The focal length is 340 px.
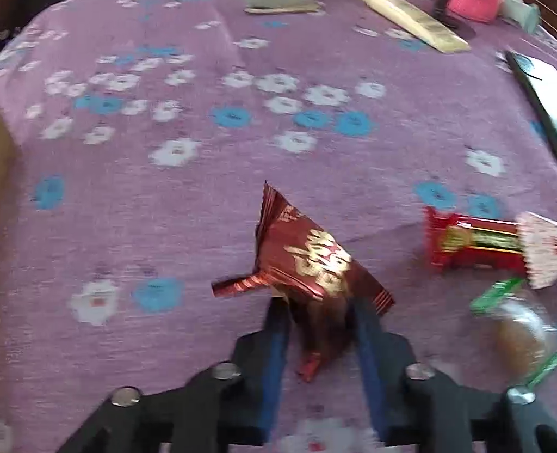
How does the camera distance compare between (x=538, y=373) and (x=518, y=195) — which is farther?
(x=518, y=195)

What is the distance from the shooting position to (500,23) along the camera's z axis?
0.331m

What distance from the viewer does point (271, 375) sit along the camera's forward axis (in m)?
0.083

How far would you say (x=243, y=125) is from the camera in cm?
19.7

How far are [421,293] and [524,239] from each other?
6.0 centimetres

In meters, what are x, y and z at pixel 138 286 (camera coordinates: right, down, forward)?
(-0.064, 0.027, 0.141)

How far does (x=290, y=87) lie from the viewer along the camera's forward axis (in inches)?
8.60

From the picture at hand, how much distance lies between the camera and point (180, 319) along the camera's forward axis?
13.4 centimetres

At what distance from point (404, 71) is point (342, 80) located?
60 mm

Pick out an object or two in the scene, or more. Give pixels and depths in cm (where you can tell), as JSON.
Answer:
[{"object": "clear green-edged cookie packet", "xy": [520, 329]}, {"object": "red bar", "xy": [474, 246], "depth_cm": 13.0}]

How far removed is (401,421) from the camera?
0.207 ft

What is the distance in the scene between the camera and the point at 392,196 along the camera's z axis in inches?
6.58

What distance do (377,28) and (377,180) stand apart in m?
0.214

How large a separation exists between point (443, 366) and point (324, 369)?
5.0 cm

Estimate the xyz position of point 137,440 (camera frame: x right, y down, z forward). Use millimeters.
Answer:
(-33, 48, 59)

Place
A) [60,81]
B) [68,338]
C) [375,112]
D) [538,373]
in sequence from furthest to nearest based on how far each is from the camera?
1. [60,81]
2. [375,112]
3. [68,338]
4. [538,373]

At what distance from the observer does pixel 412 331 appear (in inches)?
5.04

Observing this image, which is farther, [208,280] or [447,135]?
[447,135]
